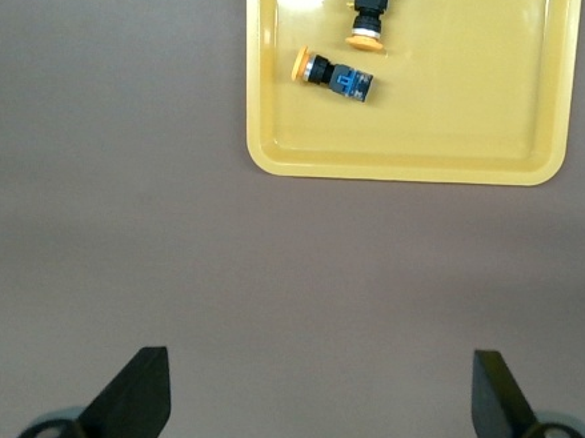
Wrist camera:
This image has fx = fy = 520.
Shift needed to aim at the yellow tray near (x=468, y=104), excluding any forward motion?

13.0 centimeters right / 8.8 centimeters up

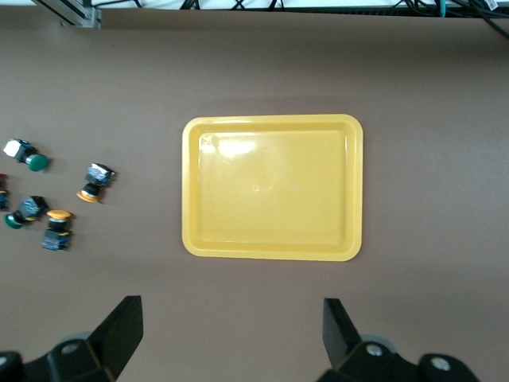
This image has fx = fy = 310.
Shift needed to aim at the yellow tray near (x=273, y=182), excluding any forward motion?

4.7 centimeters right / 2.8 centimeters up

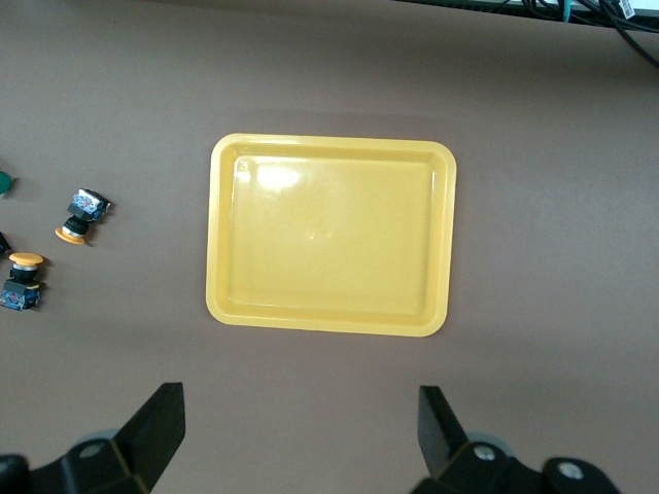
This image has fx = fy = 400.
Shift needed to aim at the yellow tray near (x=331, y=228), excluding any forward motion?

1.3 centimeters right / 4.0 centimeters up

